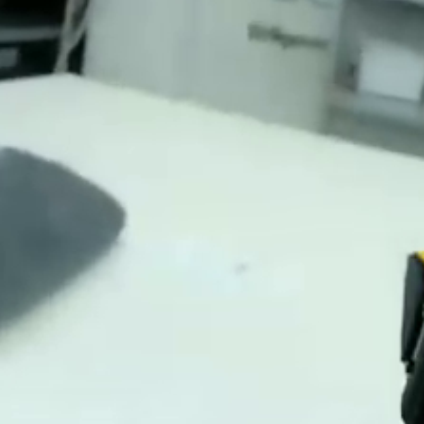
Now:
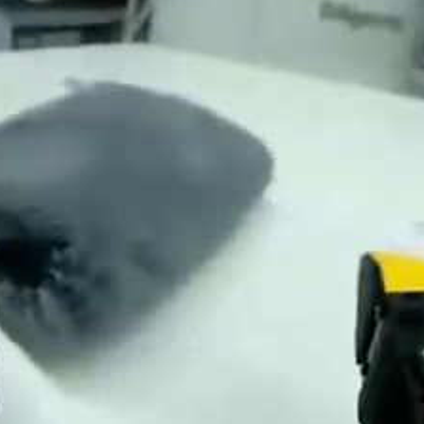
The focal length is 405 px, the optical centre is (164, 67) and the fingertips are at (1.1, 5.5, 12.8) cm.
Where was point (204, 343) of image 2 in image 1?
[62, 362]
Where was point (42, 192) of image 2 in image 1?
out of view
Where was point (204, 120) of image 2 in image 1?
[73, 185]
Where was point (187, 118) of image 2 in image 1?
[65, 183]
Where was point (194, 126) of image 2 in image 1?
[69, 190]
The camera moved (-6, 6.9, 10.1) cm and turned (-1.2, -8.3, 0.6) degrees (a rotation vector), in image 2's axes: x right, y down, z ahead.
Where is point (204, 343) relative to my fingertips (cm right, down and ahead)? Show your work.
Match in image 1: (62, 362)
Lens distortion: too large to triangulate
Depth by eye ≈ 14.3 cm
Right of the camera ≈ 1.7 cm
Down from the camera ≈ 11.8 cm
Offset = (right, down, depth) - fingertips = (1.7, 11.8, 14.3) - (1.1, 5.5, 12.8) = (0.6, 6.3, 1.5) cm
Between the fingers? no
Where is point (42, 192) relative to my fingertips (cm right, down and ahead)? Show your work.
Match in image 1: out of view, so can't triangulate
Depth by eye ≈ 16.8 cm
Right of the camera ≈ -5.4 cm
Down from the camera ≈ 5.6 cm
Offset = (right, down, depth) - fingertips = (-5.4, 5.6, 16.8) - (1.1, 5.5, 12.8) = (-6.5, 0.1, 4.0) cm
Between the fingers? no
